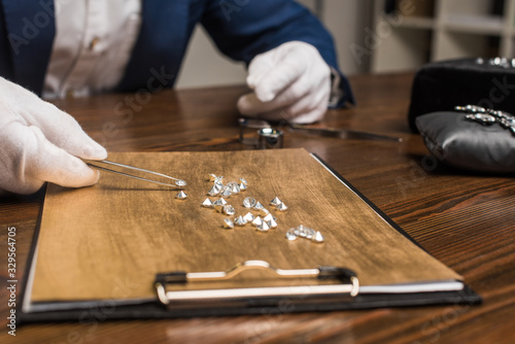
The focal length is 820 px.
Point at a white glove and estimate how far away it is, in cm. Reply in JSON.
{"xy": [287, 84], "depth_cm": 76.8}
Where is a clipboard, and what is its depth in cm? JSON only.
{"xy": [214, 261], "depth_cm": 45.7}
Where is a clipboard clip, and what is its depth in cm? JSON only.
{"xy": [262, 291], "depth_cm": 43.5}
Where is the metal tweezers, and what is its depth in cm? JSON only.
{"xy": [138, 169], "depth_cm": 58.3}
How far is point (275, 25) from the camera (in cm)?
100.0
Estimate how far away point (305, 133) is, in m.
0.753
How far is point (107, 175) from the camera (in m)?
0.582
